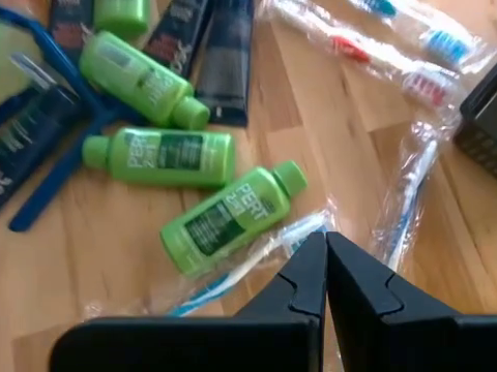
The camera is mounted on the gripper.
(1) If the image were flipped top-to-bottom, would the bright green little bottle at (138, 81) lie to the right or left of the dark blue shave butter tube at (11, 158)?
Solution: right
(2) If the gripper moves left in the camera's view, relative to the bright green little bottle at (138, 81) is it heading away from it or toward it?
Solution: toward it
(3) Is the strip of image to the left of the dark blue shave butter tube wider than the strip to its right?
Solution: no
(4) Suppose you tipped the photo onto its side so its top edge faced right. Which of the dark blue shave butter tube or the bright green little bottle at (138, 81) would sit nearer the left edge?
Solution: the dark blue shave butter tube
